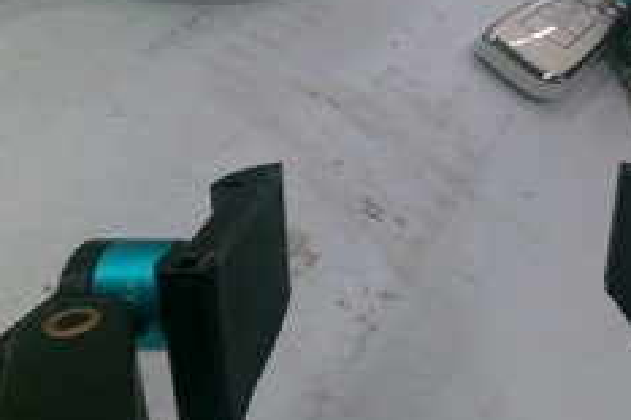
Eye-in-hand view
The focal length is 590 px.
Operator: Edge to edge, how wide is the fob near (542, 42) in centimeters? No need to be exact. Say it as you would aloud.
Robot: four centimetres
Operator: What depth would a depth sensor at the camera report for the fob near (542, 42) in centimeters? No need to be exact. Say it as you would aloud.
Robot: twenty-five centimetres
